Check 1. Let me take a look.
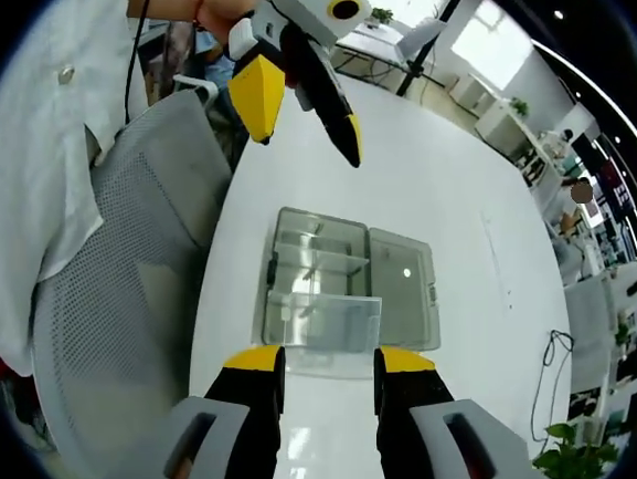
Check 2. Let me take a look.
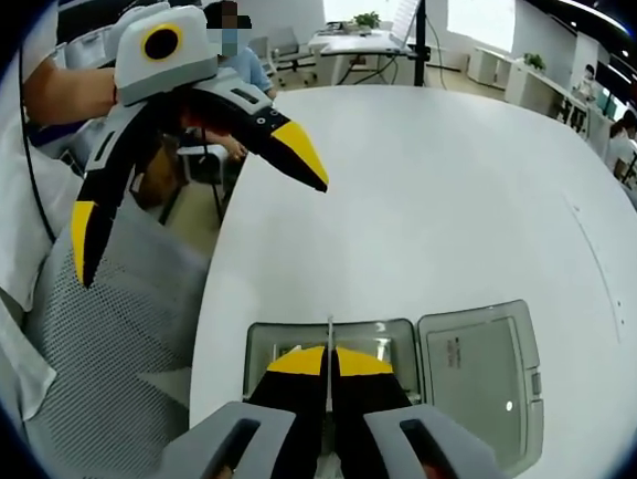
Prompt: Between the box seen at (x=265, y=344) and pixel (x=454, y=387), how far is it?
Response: ~5.7 inches

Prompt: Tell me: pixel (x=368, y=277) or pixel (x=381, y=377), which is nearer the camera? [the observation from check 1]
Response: Going with pixel (x=381, y=377).

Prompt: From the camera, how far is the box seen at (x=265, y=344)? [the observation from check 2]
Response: About 6.1 inches from the camera.

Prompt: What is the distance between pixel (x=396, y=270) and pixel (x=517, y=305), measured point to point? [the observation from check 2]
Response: approx 4.8 inches

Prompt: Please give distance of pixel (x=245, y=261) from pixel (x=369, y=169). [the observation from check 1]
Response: They're about 11.2 inches apart.

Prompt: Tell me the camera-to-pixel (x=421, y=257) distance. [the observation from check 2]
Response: About 8.6 inches from the camera.

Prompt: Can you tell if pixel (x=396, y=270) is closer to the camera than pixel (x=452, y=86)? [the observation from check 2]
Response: yep

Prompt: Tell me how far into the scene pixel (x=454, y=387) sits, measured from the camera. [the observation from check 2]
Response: I'd say 4.8 inches.

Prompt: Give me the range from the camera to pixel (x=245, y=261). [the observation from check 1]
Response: I'd say 11.1 inches.

